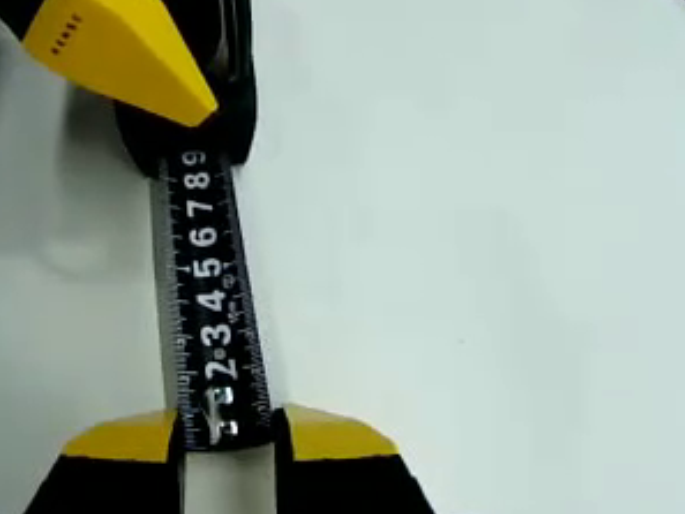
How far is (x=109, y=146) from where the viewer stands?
156mm

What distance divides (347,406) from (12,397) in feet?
0.32

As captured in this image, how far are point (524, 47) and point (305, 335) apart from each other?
0.18m

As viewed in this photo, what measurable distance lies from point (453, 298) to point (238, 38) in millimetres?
103

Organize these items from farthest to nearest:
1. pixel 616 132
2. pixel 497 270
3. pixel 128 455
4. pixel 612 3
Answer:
pixel 612 3 > pixel 616 132 > pixel 497 270 > pixel 128 455

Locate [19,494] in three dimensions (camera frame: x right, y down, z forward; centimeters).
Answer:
(-8.4, 7.2, 10.5)

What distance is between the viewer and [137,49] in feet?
0.32

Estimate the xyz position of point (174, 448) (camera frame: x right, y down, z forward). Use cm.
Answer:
(-3.2, 4.0, 9.1)

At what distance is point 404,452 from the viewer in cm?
13.4

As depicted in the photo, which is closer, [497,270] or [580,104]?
[497,270]

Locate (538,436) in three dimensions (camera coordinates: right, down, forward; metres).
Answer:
(0.065, 0.058, 0.142)

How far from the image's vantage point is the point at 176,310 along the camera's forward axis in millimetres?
124

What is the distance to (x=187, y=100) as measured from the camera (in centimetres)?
11.3

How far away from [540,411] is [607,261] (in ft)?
0.22

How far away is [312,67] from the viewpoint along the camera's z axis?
187 millimetres

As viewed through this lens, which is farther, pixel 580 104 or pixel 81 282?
pixel 580 104

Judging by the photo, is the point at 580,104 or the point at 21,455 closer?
the point at 21,455

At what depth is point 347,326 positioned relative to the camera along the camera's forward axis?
5.75 inches

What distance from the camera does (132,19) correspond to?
0.09m

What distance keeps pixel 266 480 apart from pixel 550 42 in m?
0.24

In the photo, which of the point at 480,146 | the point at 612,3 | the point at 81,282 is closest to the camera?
the point at 81,282

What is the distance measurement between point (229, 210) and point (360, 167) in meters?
0.05

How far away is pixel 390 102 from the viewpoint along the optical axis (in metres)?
0.19
